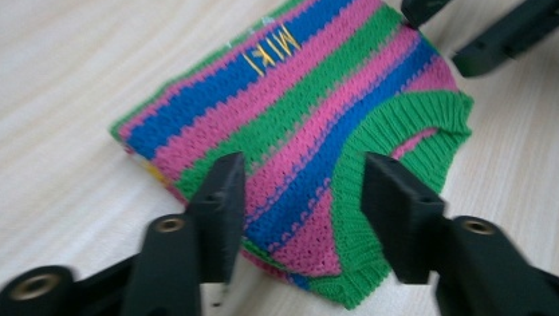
Operator: What's the range from the camera to the point at (236, 216) (m)?
Robot: 0.083 m
Operator: Please report the distance between the lens and the point at (22, 114). [m]
Robot: 0.140 m
Operator: please estimate depth for the point at (263, 263)
[m]
Robot: 0.126 m
Operator: Camera-to-point at (24, 243) range (m)?
Robot: 0.118 m
Operator: I need the actual distance from the point at (386, 245) to the point at (236, 216), not the on-screen one. [m]
Robot: 0.044 m
Operator: The point at (469, 125) or the point at (386, 245), farther from camera?
Robot: the point at (469, 125)
Operator: How far is the point at (263, 263) from the point at (24, 243) (m)?
Robot: 0.098 m
